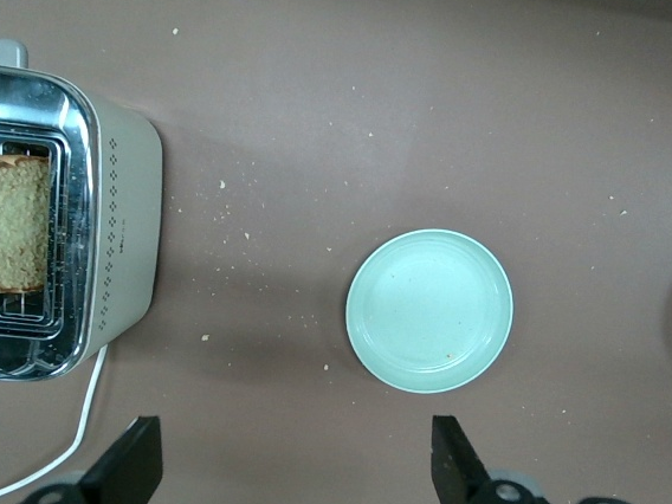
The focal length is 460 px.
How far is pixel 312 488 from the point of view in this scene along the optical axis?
0.59 m

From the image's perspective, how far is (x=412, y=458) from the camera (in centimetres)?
58.9

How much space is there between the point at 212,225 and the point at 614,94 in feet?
1.64

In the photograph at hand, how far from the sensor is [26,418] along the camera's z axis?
0.55 metres

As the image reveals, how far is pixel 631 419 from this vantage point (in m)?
0.60

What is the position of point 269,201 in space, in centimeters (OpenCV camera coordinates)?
(-7.8, -5.9, 53.6)

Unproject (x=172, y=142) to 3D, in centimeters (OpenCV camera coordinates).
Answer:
(-18.8, -12.6, 52.1)

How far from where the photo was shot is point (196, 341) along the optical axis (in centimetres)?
55.2

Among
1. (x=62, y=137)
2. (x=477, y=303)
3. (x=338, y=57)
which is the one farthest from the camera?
(x=477, y=303)

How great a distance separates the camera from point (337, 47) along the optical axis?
0.52 m

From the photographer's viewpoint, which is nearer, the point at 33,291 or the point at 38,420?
the point at 33,291

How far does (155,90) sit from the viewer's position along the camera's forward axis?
513mm

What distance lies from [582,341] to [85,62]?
2.232 ft

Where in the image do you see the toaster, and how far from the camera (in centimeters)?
(124, 218), 41.2 centimeters

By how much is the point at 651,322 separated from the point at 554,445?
200 mm

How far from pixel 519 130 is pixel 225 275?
15.29 inches

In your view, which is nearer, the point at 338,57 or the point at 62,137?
the point at 62,137

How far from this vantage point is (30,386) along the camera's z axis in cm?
54.5
